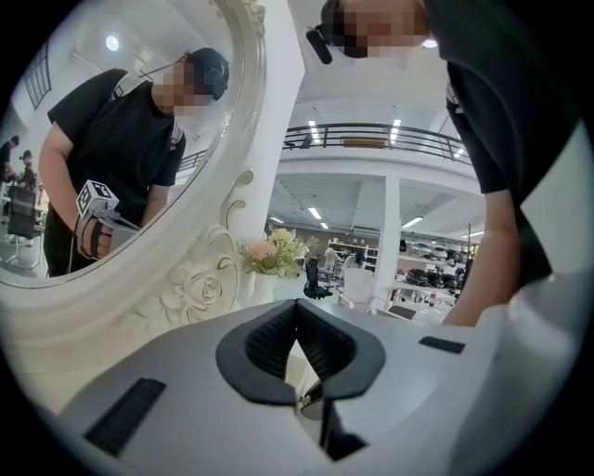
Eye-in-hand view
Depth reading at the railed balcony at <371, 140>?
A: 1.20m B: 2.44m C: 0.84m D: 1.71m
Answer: B: 2.44m
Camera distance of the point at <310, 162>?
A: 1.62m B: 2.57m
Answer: B: 2.57m
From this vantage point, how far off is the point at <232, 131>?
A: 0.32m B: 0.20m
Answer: B: 0.20m
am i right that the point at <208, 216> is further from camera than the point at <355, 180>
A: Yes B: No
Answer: B: No
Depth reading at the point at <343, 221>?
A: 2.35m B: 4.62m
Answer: B: 4.62m
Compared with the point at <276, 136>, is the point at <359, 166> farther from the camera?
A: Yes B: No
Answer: A: Yes
